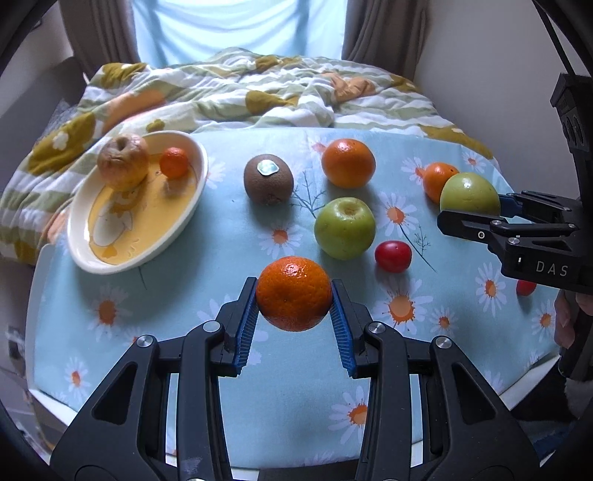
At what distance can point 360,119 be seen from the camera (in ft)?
2.182

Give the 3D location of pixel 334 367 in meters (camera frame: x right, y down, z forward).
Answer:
(0.031, 0.113, 0.155)

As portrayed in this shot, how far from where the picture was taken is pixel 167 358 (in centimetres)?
6.1

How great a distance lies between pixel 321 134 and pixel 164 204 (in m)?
0.225

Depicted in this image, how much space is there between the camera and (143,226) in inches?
8.14

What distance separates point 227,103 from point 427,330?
0.733m

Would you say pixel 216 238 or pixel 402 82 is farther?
pixel 402 82

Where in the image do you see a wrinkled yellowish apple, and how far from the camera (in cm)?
[123,162], 18.9 cm

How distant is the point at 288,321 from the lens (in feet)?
0.316

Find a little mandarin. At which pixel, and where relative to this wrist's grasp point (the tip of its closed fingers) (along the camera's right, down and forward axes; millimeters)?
(173,162), offset (-134, -106, 90)

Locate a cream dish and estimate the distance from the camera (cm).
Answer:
(193,207), 18.8 cm

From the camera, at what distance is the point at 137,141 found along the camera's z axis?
205mm

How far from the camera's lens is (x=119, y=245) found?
192 mm

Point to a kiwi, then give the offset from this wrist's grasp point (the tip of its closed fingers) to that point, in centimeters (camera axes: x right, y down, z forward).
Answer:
[269, 180], offset (-2.4, -7.8, 7.9)

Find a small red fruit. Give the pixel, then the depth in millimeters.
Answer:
[393,256], 186 millimeters

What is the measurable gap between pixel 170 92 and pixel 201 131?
31.4 centimetres

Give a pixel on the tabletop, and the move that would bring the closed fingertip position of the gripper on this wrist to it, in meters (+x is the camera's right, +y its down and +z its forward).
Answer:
[208, 259], offset (-0.080, -0.004, 0.070)

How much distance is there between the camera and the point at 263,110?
0.622m

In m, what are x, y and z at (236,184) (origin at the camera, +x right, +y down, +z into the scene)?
(-0.066, -0.048, 0.249)

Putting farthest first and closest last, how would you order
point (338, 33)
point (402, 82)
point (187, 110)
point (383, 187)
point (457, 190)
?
point (338, 33)
point (402, 82)
point (187, 110)
point (383, 187)
point (457, 190)

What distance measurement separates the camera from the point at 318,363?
157mm

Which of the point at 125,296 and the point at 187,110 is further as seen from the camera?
the point at 187,110

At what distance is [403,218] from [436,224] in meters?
0.047
